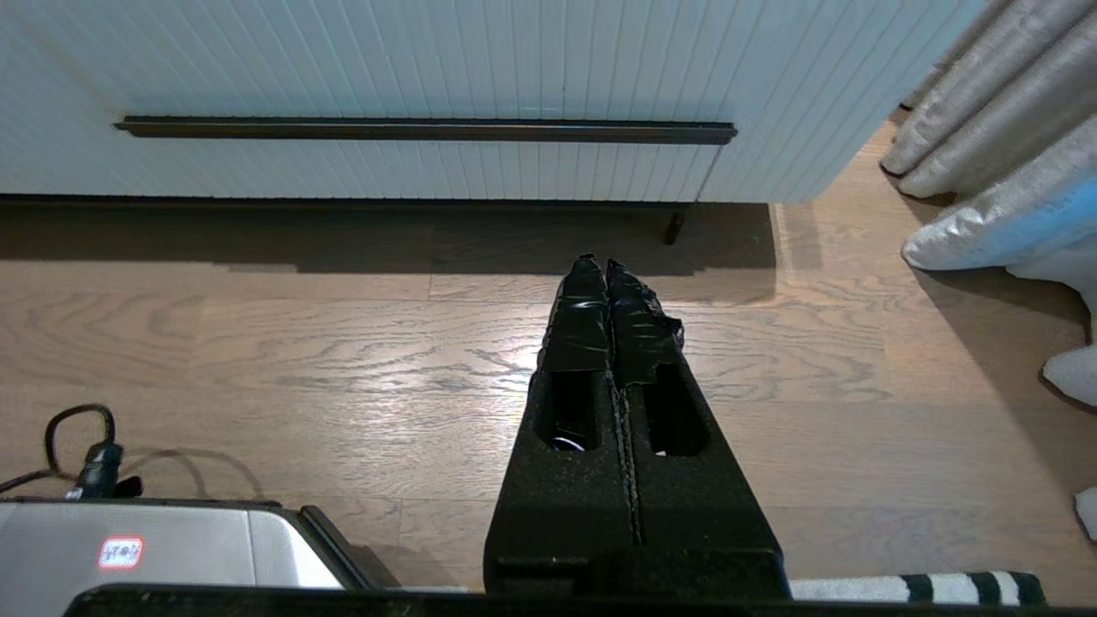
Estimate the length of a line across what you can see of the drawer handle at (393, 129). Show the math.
Real size ≈ 60.3 cm
Edge pixels: (114, 125), (737, 134)
Apparent size = √((737 − 114)² + (134 − 125)²) = 623 px
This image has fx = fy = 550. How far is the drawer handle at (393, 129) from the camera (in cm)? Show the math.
Depth = focal length × real size ÷ apparent size = 550 × 60.3 ÷ 623 = 53.2 cm
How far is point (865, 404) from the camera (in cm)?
70.9
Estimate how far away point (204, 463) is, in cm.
68.4
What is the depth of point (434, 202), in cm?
72.9
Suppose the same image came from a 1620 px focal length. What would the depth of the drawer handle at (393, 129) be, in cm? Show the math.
Depth = focal length × real size ÷ apparent size = 1620 × 60.3 ÷ 623 = 156.8 cm
